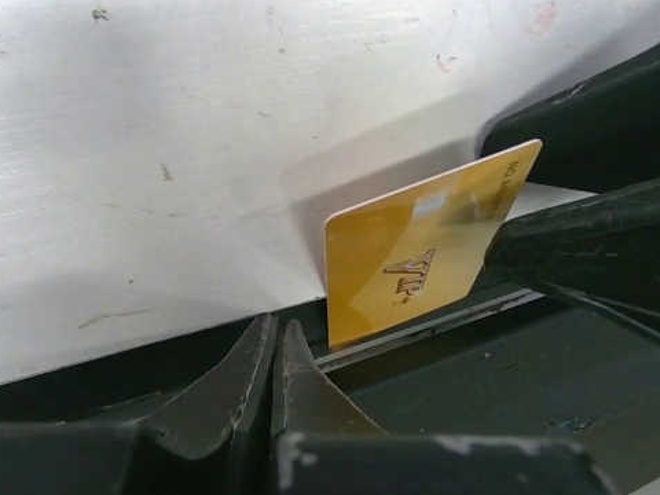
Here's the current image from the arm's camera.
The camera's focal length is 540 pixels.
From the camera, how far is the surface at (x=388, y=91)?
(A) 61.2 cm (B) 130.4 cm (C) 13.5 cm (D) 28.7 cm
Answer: (C)
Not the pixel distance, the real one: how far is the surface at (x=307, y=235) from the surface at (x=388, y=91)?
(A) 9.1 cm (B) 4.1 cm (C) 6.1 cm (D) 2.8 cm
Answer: (B)
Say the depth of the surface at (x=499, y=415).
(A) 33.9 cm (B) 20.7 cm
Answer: (B)
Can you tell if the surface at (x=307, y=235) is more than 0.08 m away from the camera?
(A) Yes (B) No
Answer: (A)
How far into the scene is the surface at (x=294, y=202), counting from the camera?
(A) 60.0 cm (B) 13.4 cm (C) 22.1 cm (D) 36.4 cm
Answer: (B)
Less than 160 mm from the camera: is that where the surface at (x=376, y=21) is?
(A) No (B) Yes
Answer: (B)
